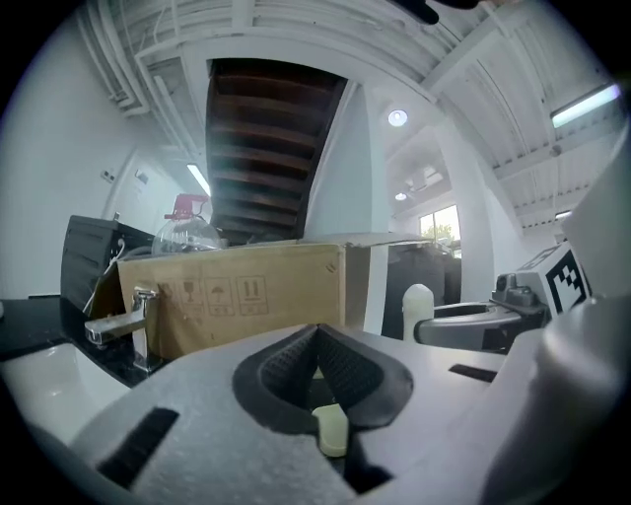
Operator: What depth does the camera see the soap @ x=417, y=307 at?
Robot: about 13 cm
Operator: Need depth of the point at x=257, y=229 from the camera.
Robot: about 231 cm
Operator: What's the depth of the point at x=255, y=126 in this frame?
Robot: about 125 cm
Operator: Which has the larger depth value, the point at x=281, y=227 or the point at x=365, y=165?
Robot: the point at x=281, y=227
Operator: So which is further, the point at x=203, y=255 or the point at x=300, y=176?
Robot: the point at x=300, y=176
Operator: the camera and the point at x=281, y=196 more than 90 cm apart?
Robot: yep
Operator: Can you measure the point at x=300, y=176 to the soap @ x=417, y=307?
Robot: about 191 cm
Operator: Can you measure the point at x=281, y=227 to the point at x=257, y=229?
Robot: about 39 cm
